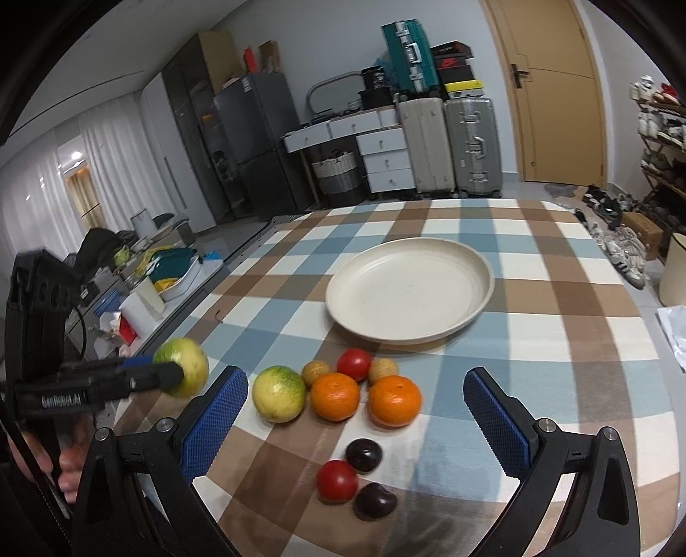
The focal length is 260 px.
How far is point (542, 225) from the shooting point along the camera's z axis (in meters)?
0.38

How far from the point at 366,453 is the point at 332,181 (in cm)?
209.7

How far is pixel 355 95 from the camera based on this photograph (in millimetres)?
1794

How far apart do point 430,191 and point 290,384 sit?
1.89 metres

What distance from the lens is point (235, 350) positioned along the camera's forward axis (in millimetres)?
315

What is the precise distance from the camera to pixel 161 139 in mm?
2233

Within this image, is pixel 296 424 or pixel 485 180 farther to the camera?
pixel 485 180

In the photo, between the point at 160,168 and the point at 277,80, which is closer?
the point at 277,80

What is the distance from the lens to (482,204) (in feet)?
1.63

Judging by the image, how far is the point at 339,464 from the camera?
0.15m

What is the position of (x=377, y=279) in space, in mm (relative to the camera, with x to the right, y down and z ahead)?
(29, -24, 355)

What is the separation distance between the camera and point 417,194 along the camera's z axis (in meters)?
1.84

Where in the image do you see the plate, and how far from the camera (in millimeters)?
(410, 289), 321 millimeters

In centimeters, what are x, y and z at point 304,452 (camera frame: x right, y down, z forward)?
(-4.3, 13.0, 18.9)

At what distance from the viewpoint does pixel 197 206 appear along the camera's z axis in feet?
9.20

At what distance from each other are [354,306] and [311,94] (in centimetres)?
249.4

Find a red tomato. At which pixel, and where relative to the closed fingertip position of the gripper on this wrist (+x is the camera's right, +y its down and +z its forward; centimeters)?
(354, 363), offset (-0.2, 2.2, 9.5)

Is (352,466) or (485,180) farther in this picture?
(485,180)

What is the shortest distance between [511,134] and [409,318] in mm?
2264
